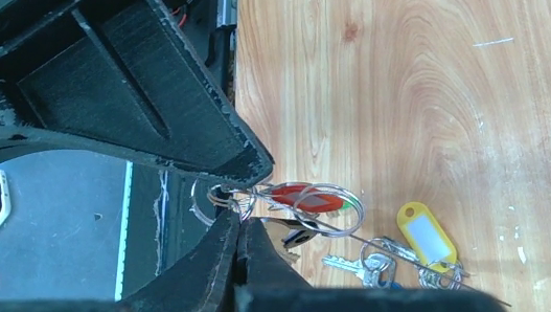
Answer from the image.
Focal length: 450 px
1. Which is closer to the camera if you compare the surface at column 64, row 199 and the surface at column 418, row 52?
The surface at column 418, row 52 is closer to the camera.
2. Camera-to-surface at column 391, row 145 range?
Depth: 31.3 cm.
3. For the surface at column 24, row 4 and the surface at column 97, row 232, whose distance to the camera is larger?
The surface at column 97, row 232, it's more distant.
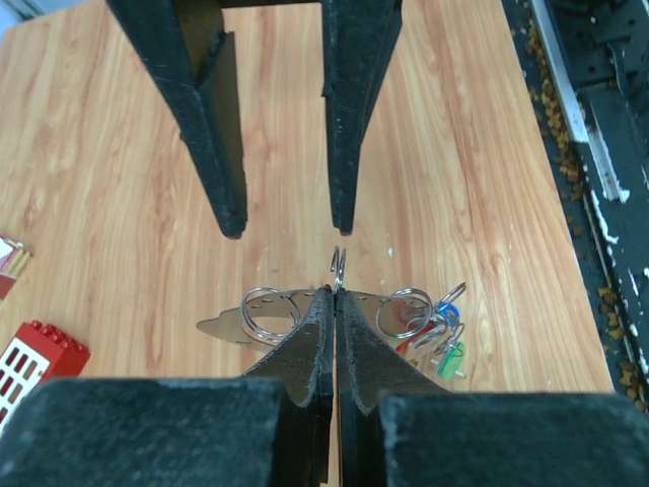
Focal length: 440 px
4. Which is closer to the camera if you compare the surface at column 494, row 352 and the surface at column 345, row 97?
The surface at column 345, row 97 is closer to the camera.
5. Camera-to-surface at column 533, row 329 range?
Depth: 30.7 cm.
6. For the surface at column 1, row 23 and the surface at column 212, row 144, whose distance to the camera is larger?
The surface at column 1, row 23, it's more distant.
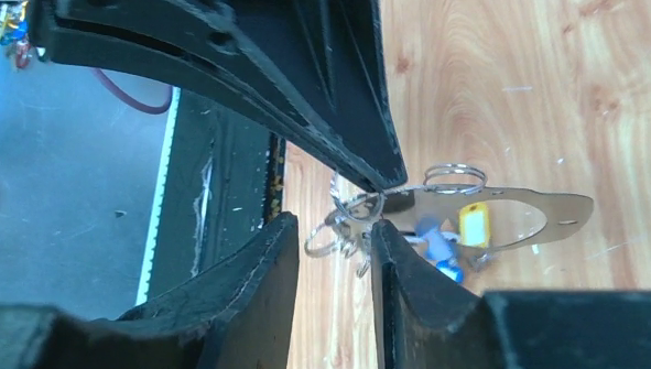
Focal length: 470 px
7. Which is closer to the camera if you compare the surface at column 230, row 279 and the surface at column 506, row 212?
The surface at column 230, row 279 is closer to the camera.
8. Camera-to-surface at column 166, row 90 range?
Depth: 53.5 cm.
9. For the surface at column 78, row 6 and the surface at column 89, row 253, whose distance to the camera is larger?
The surface at column 89, row 253, it's more distant.
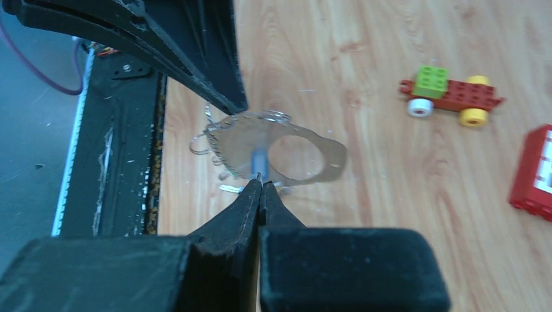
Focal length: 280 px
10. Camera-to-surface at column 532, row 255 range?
Depth: 30.6 cm.
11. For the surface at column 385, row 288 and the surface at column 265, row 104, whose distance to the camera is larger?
The surface at column 265, row 104, it's more distant.
